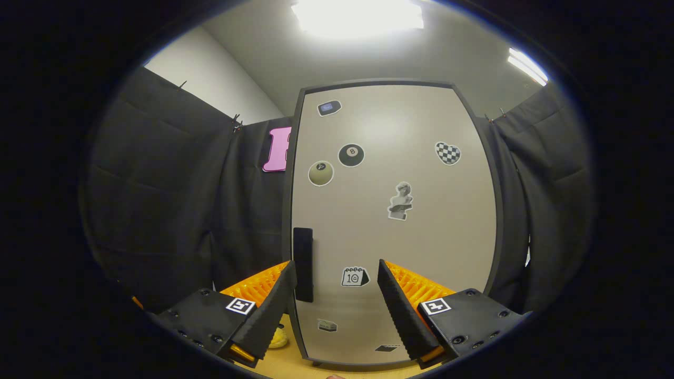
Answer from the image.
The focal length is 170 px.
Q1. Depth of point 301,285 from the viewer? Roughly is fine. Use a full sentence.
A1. Seen from the camera, point 301,285 lies at a depth of 210mm.

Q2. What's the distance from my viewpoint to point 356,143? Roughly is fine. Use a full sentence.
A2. Point 356,143 has a depth from the camera of 253mm.

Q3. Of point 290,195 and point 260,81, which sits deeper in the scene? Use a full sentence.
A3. In terms of distance to the camera, between point 290,195 and point 260,81 the larger belongs to point 260,81.

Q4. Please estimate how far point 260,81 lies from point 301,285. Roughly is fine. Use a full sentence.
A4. From point 260,81 to point 301,285 it is 2493mm.

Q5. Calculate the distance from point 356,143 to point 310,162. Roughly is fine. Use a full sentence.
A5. distance from point 356,143 to point 310,162 is roughly 81mm

